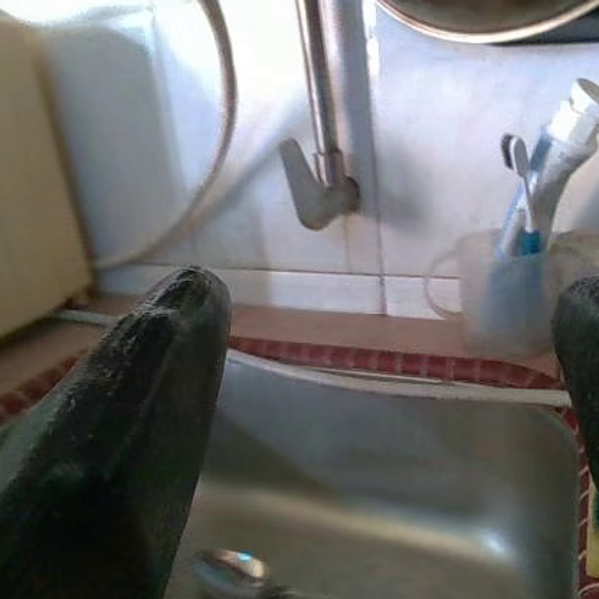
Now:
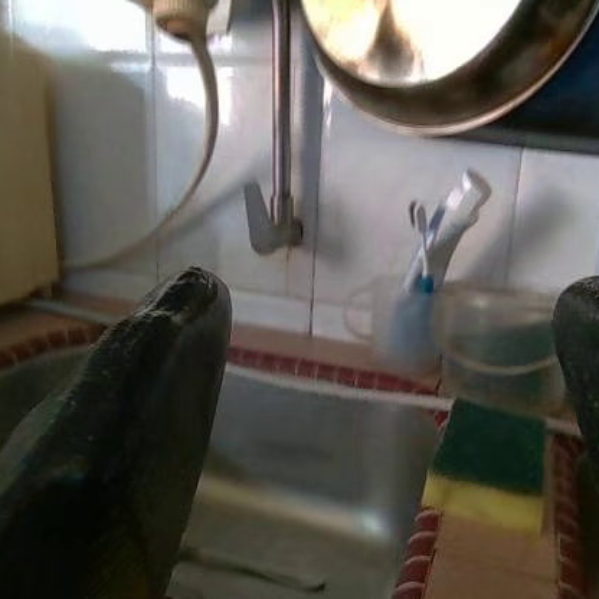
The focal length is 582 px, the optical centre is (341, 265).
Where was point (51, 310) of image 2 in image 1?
[86, 320]
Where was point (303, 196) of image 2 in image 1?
[354, 148]
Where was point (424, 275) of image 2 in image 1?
[527, 229]
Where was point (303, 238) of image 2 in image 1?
[361, 200]
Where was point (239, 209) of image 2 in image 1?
[278, 175]
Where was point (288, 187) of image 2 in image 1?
[334, 140]
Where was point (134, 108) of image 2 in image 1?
[140, 71]
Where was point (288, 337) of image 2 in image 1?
[358, 323]
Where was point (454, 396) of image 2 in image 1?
hidden
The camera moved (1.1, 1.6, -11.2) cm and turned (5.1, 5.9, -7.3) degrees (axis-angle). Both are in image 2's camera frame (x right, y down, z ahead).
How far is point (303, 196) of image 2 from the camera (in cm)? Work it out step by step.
In image 1: (354, 148)
Lens distortion: small
With the camera's turn undone = (354, 148) rotated by (-5.1, -5.9, 7.3) degrees = (306, 200)
Shift in y = 200 - 196 = 4 px, too small to triangulate
Depth: about 58.9 cm
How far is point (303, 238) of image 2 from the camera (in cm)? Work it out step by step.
In image 1: (361, 200)
Lens distortion: small
With the camera's turn undone = (361, 200) rotated by (-5.1, -5.9, 7.3) degrees = (306, 251)
Shift in y = 251 - 238 = 13 px
Pixels from centre = 251 - 265 = -14 px
Depth = (focal length * move down - pixels from centre * move ahead) / shift = (582 * 1.6 - (-14) * (-11.2)) / 13 = (931.2 - 156.8) / 13 = 774.4 / 13 = 59.6 cm
